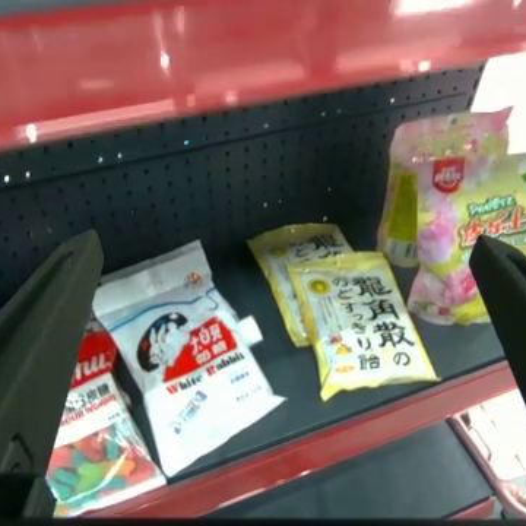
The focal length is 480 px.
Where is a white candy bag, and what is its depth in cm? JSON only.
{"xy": [164, 313], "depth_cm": 53.4}
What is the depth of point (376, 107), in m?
0.629
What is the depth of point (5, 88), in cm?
16.1
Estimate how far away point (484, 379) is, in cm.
55.2
